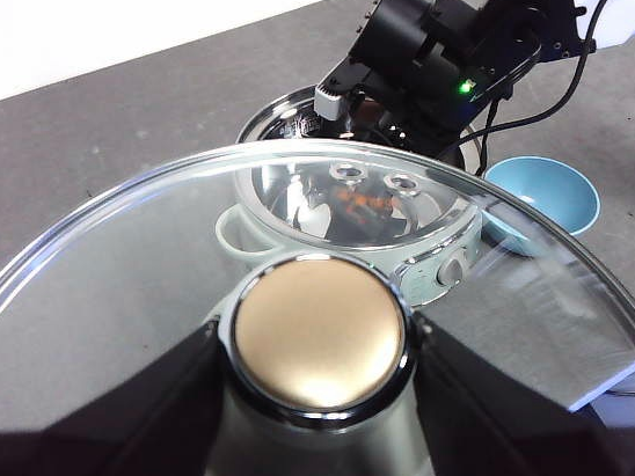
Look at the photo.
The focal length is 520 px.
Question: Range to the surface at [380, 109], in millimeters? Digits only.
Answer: 425

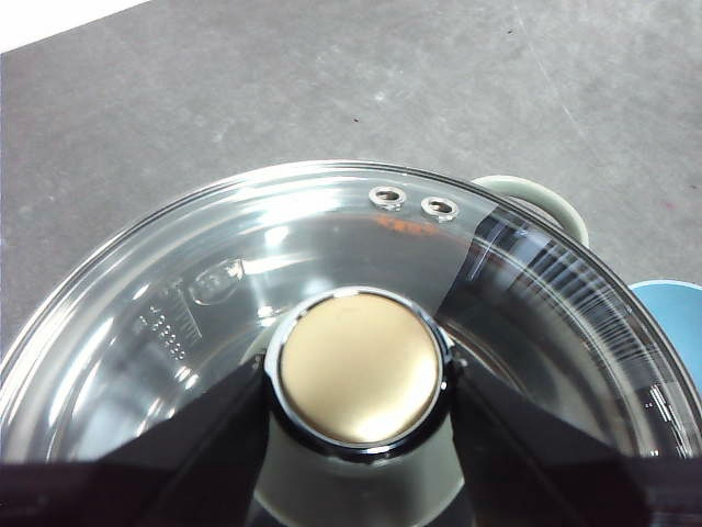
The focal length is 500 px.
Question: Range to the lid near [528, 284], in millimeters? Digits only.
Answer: 212

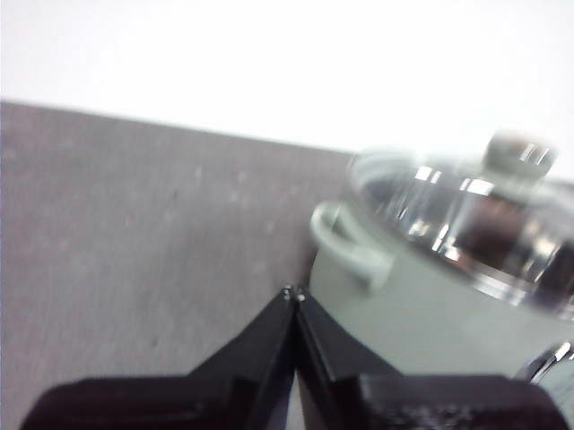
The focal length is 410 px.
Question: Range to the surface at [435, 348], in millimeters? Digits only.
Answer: 251

